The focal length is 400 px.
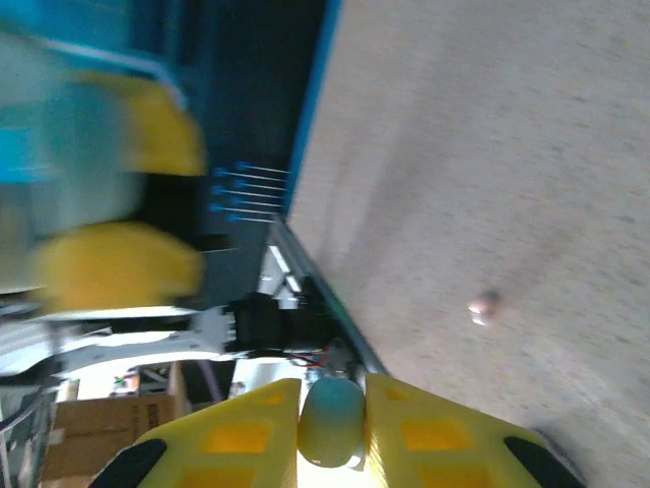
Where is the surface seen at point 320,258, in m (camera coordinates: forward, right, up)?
(0.631, -0.010, -0.017)

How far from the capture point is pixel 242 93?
2.284 ft

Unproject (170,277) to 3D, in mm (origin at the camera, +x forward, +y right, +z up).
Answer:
(134, -53, -10)

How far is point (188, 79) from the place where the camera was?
65.5 centimetres

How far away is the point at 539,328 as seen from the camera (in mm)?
291

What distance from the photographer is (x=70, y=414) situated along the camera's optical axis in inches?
73.81

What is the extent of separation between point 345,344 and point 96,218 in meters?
0.444

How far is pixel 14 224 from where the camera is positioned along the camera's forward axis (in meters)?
0.177

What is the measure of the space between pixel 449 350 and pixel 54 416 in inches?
84.37

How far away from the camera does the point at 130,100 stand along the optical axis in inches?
5.56

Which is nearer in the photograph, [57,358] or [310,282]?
[57,358]

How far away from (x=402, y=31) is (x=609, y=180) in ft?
1.025

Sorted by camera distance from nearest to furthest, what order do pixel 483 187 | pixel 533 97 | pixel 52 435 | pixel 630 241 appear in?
1. pixel 630 241
2. pixel 533 97
3. pixel 483 187
4. pixel 52 435

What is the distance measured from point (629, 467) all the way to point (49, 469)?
2042 mm

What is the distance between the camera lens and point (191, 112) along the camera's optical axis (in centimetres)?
68.1

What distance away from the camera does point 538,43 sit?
0.304 meters

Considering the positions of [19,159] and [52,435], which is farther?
[52,435]

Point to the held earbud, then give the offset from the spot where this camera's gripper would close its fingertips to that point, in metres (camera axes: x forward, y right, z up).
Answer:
[330, 422], offset (-0.009, -0.001, -0.002)
